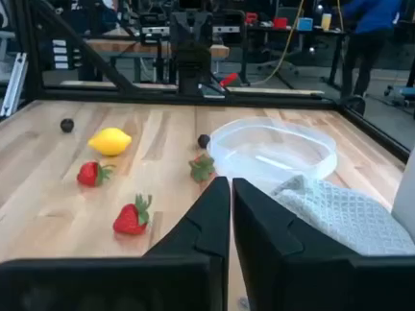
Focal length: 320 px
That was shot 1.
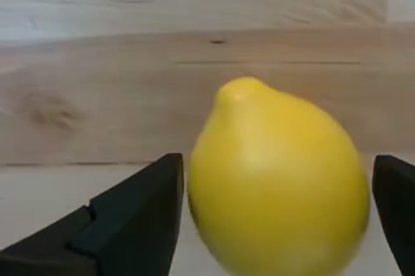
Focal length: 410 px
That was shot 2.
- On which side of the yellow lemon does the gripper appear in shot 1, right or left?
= right
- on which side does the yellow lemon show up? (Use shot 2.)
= right
